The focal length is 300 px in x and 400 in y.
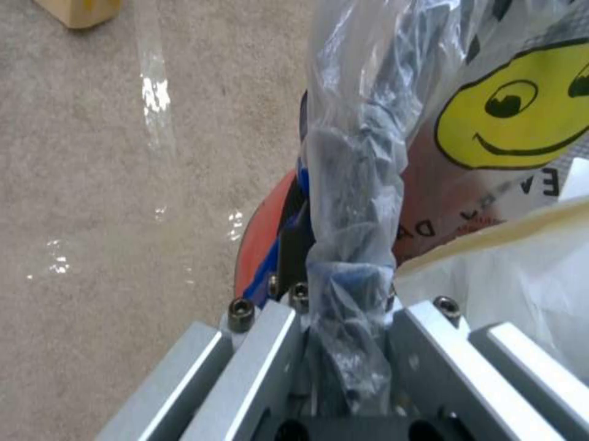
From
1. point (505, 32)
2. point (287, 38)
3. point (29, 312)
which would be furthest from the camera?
point (287, 38)

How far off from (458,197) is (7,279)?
48.6 cm

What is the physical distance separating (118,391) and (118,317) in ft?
0.226

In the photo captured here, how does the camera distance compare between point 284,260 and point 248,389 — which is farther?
point 284,260

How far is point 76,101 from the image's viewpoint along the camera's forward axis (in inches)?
18.02

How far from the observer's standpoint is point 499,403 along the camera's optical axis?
2.41 inches

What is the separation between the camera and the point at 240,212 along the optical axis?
50.7 centimetres

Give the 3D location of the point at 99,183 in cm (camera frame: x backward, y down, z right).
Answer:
(-43.4, -4.0, -28.6)

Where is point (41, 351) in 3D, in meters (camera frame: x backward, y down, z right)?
(-0.352, 0.117, -0.301)

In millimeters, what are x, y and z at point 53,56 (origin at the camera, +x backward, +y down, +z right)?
(-465, -193, -380)

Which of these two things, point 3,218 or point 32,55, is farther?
point 32,55

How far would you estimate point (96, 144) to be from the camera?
1.476ft

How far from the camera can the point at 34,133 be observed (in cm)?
42.1

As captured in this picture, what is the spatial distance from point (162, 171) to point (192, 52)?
206mm

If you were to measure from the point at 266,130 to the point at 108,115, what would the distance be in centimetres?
26.4

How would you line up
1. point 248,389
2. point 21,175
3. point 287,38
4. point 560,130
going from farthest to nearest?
point 287,38
point 21,175
point 560,130
point 248,389

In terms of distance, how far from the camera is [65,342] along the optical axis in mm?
363

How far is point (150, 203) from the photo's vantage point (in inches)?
17.89

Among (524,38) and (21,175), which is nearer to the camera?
(524,38)

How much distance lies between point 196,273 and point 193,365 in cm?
39.6

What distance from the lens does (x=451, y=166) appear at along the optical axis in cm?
16.9

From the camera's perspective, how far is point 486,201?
180 millimetres

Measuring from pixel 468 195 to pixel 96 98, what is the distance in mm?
527
